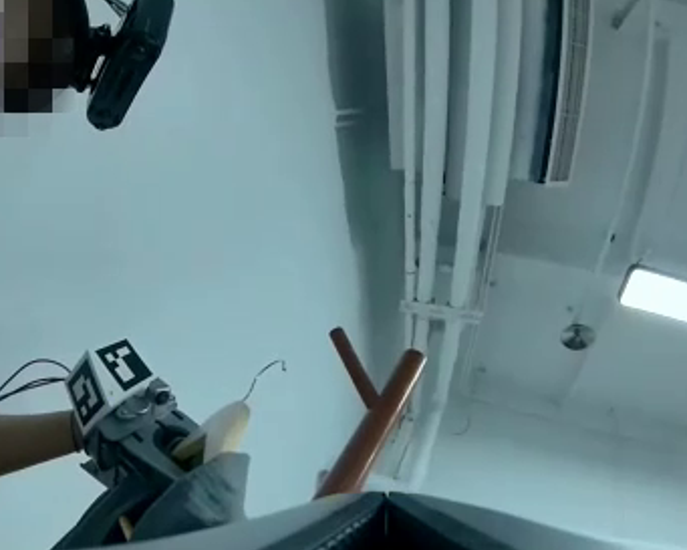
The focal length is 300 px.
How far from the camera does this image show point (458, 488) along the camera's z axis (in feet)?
4.54

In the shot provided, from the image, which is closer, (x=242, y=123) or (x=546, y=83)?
(x=242, y=123)

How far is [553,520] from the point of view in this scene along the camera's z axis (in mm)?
1091

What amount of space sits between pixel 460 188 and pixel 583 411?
1919 millimetres

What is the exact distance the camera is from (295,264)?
43.11 inches

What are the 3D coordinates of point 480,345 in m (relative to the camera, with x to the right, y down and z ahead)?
(0.978, 0.481, 2.000)

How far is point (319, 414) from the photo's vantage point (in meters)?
1.34

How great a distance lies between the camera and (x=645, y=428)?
1425 mm

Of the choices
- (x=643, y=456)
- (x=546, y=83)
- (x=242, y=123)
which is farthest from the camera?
(x=643, y=456)

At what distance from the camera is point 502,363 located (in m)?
1.97

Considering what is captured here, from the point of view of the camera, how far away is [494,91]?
0.99 meters

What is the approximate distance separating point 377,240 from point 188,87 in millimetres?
1176

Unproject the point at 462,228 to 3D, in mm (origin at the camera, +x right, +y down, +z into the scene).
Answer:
(488, -206, 1236)

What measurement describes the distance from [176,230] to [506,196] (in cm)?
152.6

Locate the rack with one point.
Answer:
(365,430)

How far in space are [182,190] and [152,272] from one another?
0.651 ft

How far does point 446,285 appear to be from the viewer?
1.44 metres

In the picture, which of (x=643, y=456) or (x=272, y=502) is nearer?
(x=272, y=502)
